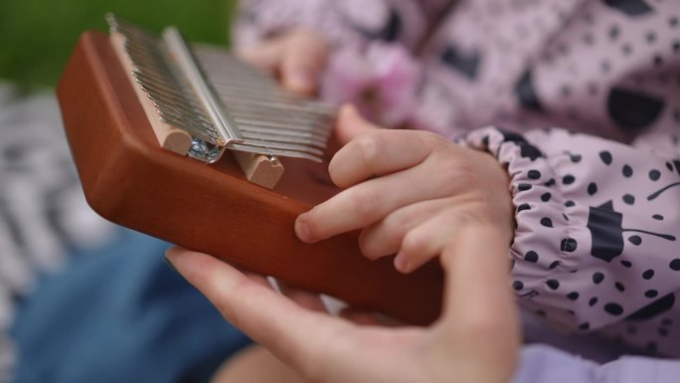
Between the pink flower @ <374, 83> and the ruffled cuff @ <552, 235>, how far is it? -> Looks like 20.8 cm.
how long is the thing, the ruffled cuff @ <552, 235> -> Best guess, 7.3 cm.
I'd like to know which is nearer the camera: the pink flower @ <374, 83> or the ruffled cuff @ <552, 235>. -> The ruffled cuff is closest.
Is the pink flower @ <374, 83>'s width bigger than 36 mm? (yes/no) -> Yes.
